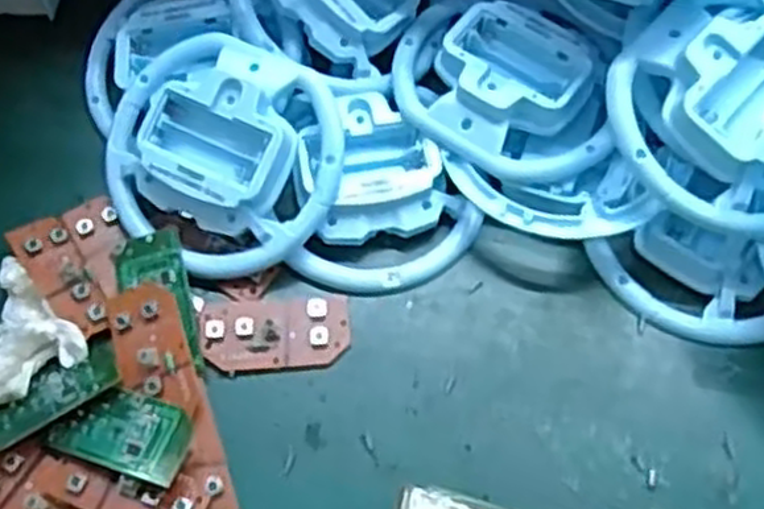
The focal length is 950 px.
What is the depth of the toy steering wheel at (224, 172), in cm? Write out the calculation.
Edges: (221, 32), (221, 279)
Real span ~ 10.6 cm
Span in the image = 279 - 32 = 247 px
Distance = focal length * real span / span in the image = 950 * 10.6 / 247 = 40.8 cm
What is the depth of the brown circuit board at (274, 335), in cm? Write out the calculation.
Edges: (200, 340), (350, 329)
Real span ~ 6.1 cm
Span in the image = sqrt((350 - 200)**2 + (340 - 329)**2) = 150 px
Distance = focal length * real span / span in the image = 950 * 6.1 / 150 = 38.6 cm
